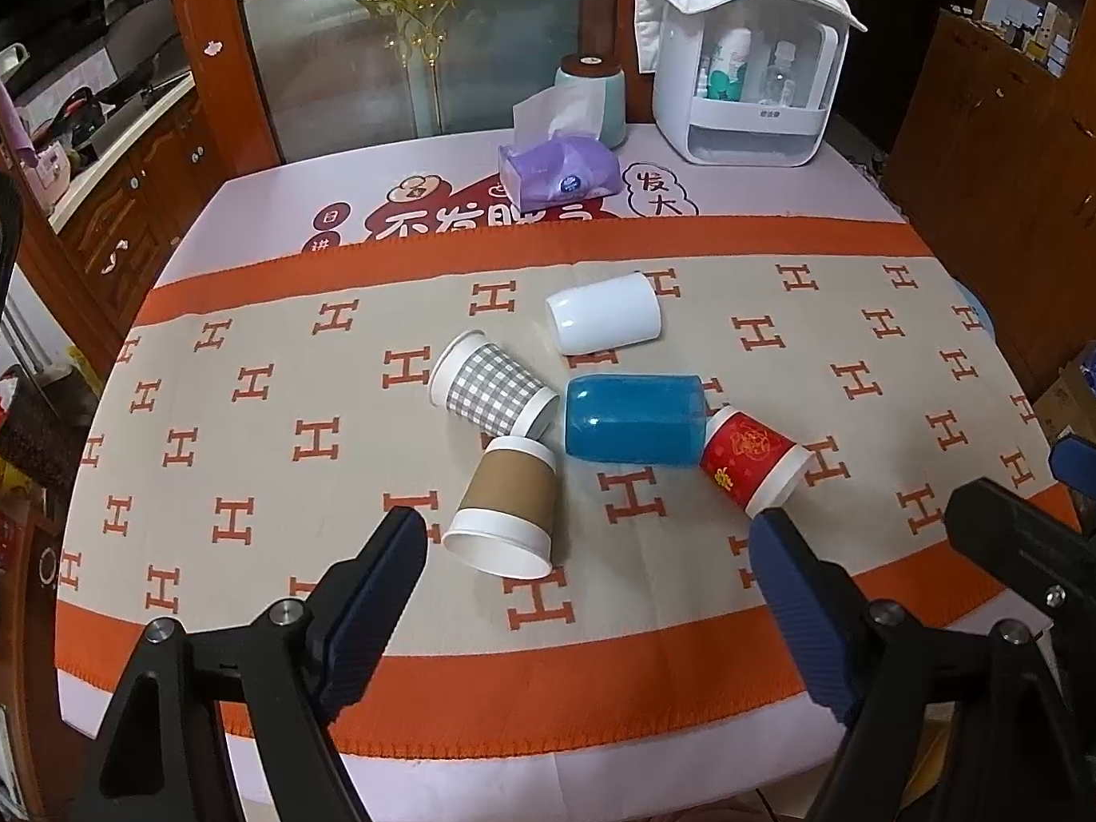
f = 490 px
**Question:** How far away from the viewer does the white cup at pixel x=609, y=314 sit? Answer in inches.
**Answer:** 16.8 in

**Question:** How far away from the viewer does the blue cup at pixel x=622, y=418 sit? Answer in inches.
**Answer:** 14.1 in

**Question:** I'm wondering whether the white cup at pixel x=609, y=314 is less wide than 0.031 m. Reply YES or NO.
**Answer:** NO

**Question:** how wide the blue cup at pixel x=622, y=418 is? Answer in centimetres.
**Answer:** 6.7 cm

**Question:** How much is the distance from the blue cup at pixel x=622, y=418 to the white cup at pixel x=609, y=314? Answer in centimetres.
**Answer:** 11.0 cm

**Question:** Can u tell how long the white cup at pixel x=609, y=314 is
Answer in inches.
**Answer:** 3.7 in

